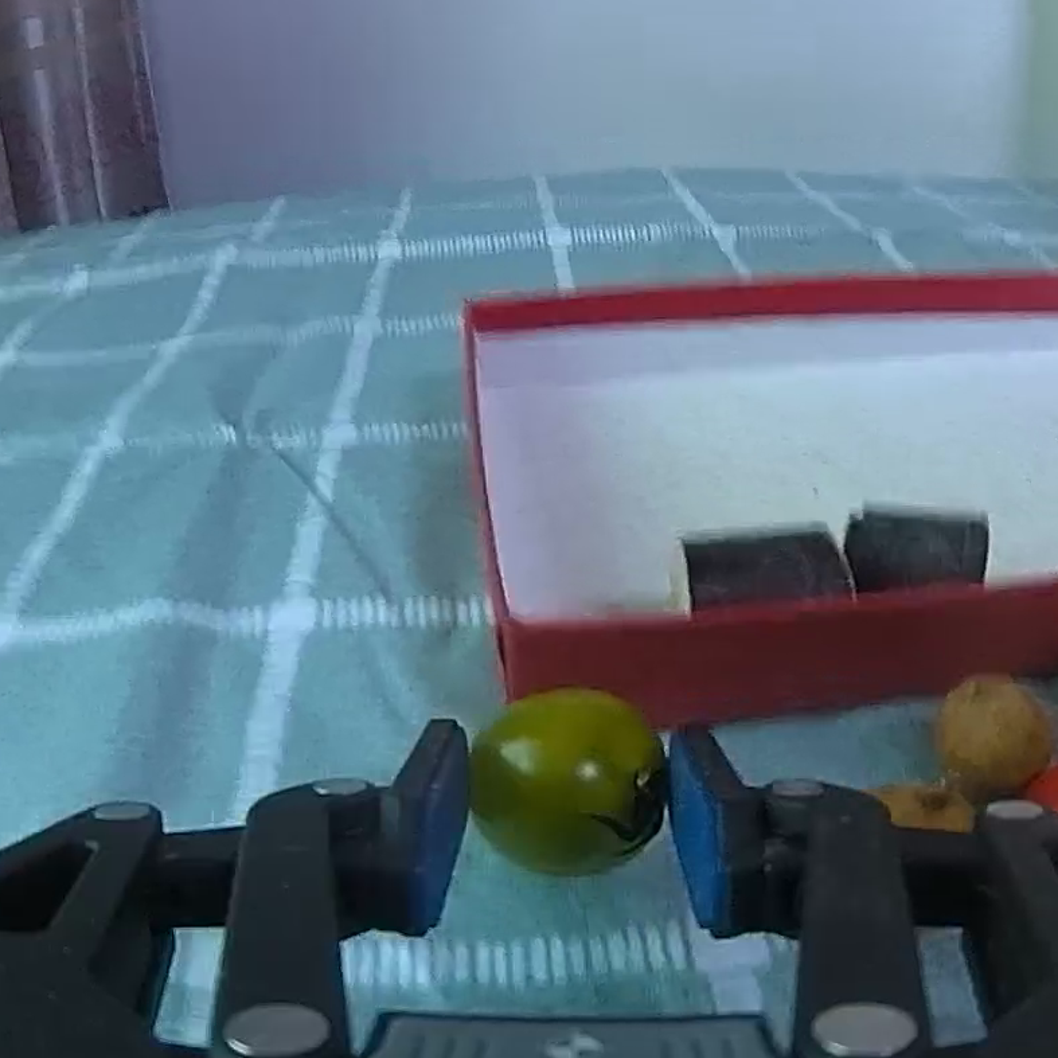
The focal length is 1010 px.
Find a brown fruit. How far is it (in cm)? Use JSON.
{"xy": [990, 736], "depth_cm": 17.7}
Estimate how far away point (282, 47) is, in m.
1.135
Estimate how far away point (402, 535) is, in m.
0.275
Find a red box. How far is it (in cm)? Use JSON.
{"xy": [870, 652], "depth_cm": 19.6}
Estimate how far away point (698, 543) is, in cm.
20.9
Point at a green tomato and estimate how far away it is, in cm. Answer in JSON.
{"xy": [567, 783], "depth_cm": 14.0}
